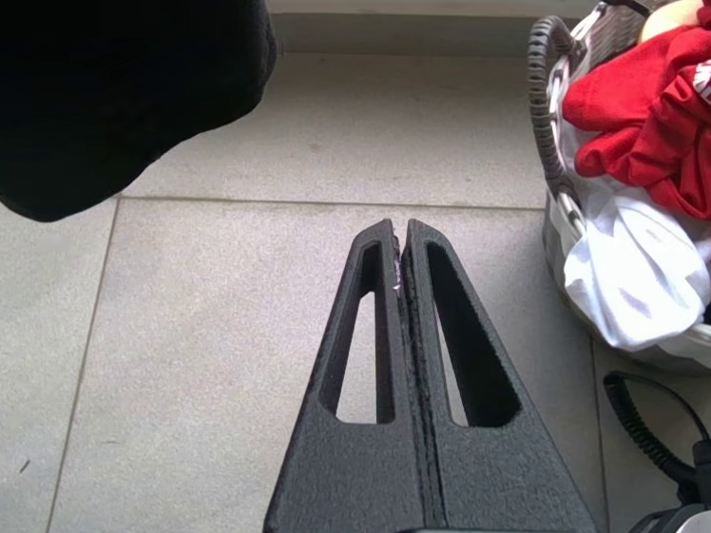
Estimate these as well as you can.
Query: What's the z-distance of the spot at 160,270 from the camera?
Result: 76.3cm.
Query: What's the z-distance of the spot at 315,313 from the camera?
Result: 74.1cm.
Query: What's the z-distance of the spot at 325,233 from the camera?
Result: 77.9cm.
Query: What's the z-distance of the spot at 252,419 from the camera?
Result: 69.6cm.
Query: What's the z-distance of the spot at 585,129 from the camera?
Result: 44.4cm.
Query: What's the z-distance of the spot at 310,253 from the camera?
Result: 76.9cm.
